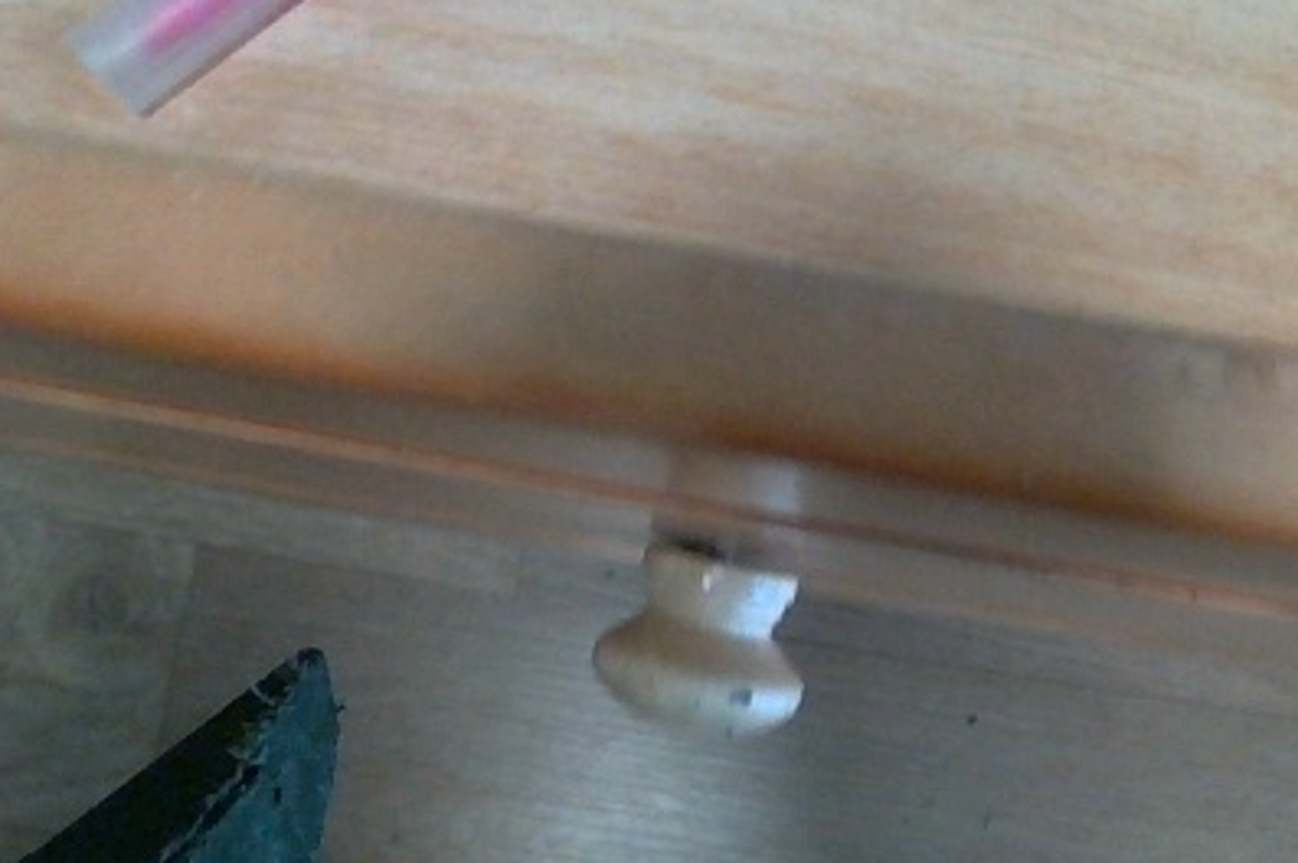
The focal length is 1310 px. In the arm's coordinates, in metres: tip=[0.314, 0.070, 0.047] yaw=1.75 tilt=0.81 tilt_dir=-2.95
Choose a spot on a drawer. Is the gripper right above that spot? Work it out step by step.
Drawer: pixel (1005, 397)
Where the gripper would land: (815, 717)
Error right in the image: about 0.009 m
Error up in the image: about 0.018 m
Image right, in the arm's axes = (cos(yaw), sin(yaw)) = (cos(1.75), sin(1.75)) = (-0.178, 0.984)
Image up, in the arm's axes = (-sin(yaw), cos(yaw)) = (-0.984, -0.178)
Move = error right * image right + error up * image up = 0.009 * (-0.178, 0.984) + 0.018 * (-0.984, -0.178) = (-0.019, 0.006) m
Goal = tip + move = (0.314, 0.070) + (-0.019, 0.006) = (0.295, 0.076) m
Length of the move = sqrt((-0.019)^2 + 0.006^2) = 0.01992 m
Lined up (within 0.02 m)? 0.01992 < 0.02, so yes
